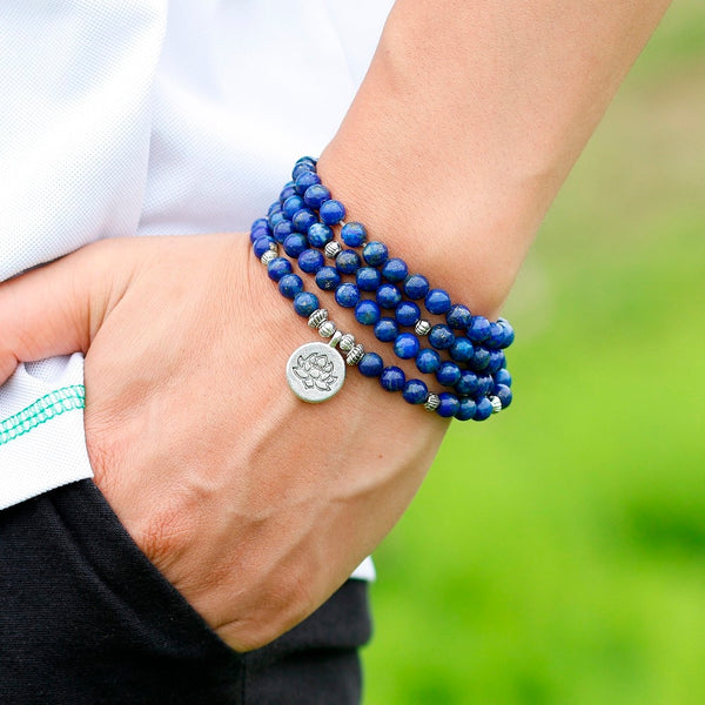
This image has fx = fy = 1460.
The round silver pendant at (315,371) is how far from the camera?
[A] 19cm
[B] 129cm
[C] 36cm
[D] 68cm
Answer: C
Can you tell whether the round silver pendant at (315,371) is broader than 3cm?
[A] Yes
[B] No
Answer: B
